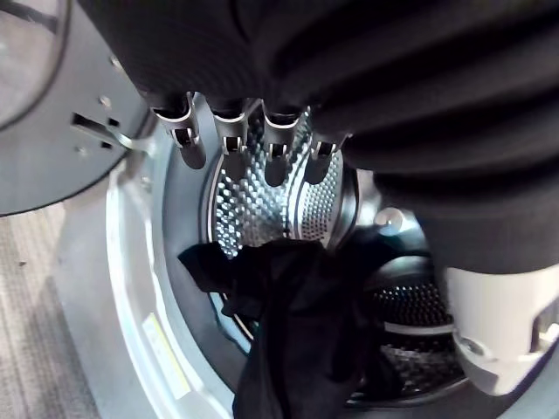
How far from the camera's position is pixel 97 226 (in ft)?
1.04

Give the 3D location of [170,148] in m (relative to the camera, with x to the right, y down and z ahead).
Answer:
(-0.107, -0.065, 0.248)

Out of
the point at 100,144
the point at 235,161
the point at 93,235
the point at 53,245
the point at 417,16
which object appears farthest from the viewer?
the point at 53,245

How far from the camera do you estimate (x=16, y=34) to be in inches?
6.45

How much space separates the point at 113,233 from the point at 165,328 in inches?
4.73

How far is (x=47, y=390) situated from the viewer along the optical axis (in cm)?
36.7

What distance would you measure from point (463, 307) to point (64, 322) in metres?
0.56

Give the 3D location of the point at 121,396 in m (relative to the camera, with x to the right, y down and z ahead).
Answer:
(-0.196, 0.214, 0.316)

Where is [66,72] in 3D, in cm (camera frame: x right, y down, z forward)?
(-15.6, -10.5, 18.8)

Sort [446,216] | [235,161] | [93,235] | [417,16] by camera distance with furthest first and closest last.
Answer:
[93,235], [235,161], [446,216], [417,16]

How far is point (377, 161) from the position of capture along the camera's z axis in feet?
0.22

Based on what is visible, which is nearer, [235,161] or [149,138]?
[235,161]

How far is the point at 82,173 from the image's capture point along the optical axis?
246 mm

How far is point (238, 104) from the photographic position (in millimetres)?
114

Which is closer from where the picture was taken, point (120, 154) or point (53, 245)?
point (120, 154)

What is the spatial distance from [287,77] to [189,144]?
0.10m

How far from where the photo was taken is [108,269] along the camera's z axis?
310 mm

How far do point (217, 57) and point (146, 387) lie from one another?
0.33m

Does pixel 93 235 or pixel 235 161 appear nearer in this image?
pixel 235 161

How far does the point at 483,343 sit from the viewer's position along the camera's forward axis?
0.322 feet

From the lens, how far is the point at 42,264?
47.0 cm

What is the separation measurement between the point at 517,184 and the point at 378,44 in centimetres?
3.8

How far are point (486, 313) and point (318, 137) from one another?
3.85 inches
